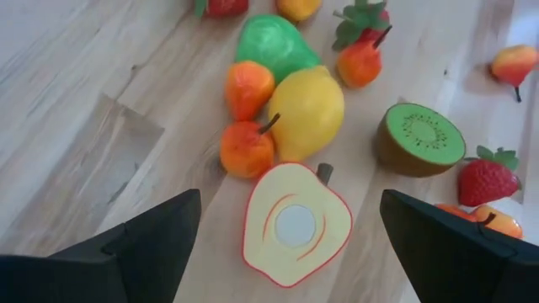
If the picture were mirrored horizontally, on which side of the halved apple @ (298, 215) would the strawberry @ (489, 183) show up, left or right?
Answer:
Left
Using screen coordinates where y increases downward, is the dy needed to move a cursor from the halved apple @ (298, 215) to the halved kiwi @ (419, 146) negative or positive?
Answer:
Negative
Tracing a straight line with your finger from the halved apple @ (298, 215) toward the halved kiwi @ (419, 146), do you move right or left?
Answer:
Right
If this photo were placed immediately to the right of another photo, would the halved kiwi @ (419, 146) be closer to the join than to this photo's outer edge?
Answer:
No
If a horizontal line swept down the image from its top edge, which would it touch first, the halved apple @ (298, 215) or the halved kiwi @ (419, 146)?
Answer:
The halved kiwi
